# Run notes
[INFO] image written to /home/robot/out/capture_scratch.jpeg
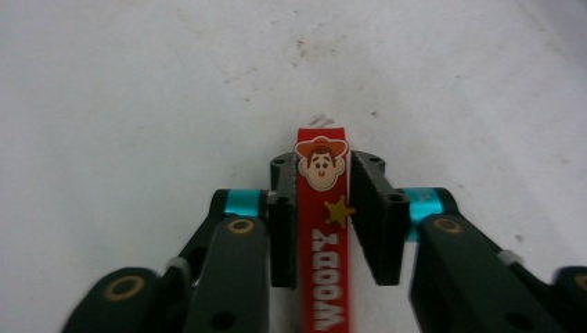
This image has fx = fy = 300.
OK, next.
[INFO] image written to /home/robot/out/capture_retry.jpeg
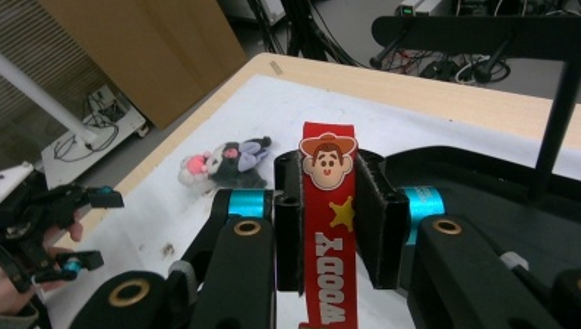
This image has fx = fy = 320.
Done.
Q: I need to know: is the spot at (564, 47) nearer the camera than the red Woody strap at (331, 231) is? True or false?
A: false
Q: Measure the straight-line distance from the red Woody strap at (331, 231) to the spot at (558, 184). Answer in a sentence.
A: Between the red Woody strap at (331, 231) and the spot at (558, 184), the distance is 28.9 cm.
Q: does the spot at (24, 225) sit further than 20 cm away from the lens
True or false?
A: true
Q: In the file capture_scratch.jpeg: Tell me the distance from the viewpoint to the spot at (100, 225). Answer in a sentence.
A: Relative to the camera, the spot at (100, 225) sits at a depth of 11.0 cm.
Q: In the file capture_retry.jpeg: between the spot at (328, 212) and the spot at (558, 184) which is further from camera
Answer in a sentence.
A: Between the spot at (558, 184) and the spot at (328, 212), the one that lies farther from the camera is the spot at (558, 184).
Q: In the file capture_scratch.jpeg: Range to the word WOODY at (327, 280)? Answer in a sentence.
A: From where the picture was taken, the word WOODY at (327, 280) is about 8.6 cm away.
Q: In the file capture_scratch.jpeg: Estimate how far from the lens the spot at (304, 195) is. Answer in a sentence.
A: The camera is separated from the spot at (304, 195) by 8.6 cm.
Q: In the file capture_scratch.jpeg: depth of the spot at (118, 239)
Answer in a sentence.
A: Seen from the camera, the spot at (118, 239) lies at a depth of 10.9 cm.
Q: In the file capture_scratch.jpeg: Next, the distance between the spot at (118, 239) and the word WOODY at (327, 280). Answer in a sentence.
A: The straight-line distance between the spot at (118, 239) and the word WOODY at (327, 280) is 7.7 cm.
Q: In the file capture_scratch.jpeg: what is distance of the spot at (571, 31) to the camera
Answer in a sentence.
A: The camera sees the spot at (571, 31) at a depth of 12.2 cm.
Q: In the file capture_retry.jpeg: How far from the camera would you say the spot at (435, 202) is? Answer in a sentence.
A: The estimated depth of the spot at (435, 202) from the camera is 7.7 cm.
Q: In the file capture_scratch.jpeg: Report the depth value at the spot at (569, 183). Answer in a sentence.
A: The spot at (569, 183) sits 11.0 cm from the camera.
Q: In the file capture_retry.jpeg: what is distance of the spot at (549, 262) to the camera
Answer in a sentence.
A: Looking through the camera, the spot at (549, 262) is about 25.6 cm away.
